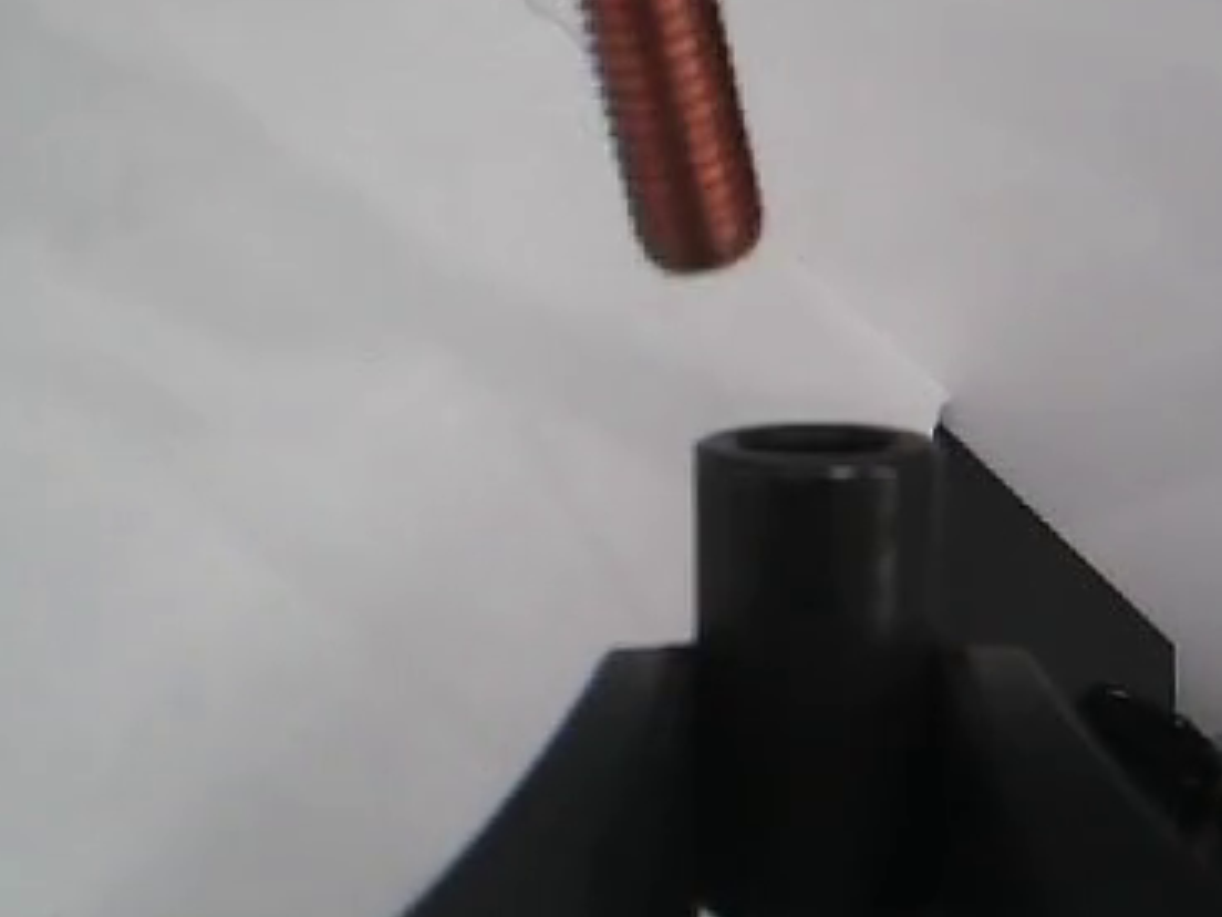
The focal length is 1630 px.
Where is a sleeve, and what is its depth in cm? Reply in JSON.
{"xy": [808, 706], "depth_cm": 10.8}
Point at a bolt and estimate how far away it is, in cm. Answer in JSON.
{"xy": [662, 71], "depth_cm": 10.6}
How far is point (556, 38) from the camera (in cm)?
71.4
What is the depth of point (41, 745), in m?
0.348
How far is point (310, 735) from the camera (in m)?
0.397
